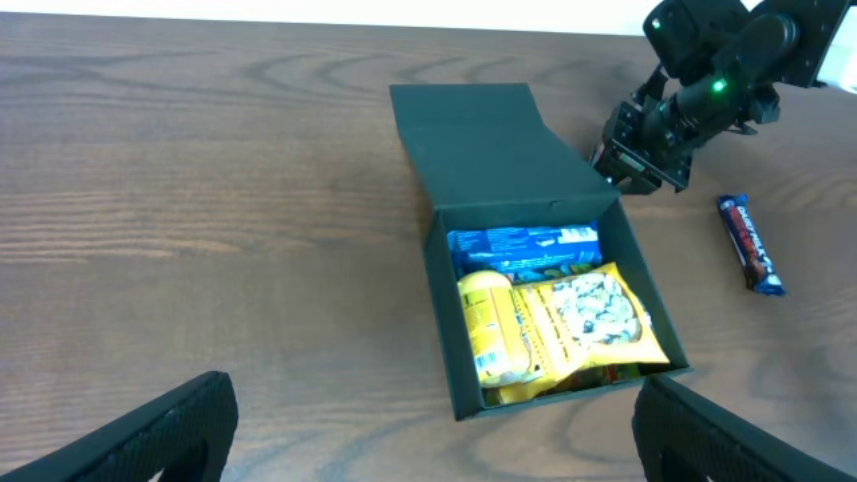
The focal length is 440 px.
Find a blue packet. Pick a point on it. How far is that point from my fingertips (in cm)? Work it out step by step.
Where the fingertips would meet: at (427, 395), depth: about 9.5 cm
Blue packet: at (759, 273), depth: about 50.7 cm
Ahead = object depth - fingertip depth = 50.7 - 9.5 = 41.2 cm
Right of the fingertips: about 38.8 cm
Down from the fingertips: about 0.4 cm
Straight-line distance = sqrt(ahead^2 + right^2 + down^2) = sqrt(41.2^2 + 38.8^2 + 0.4^2) = 56.6 cm
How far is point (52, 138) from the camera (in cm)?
45.8
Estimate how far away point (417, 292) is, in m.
0.448
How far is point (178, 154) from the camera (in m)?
0.474
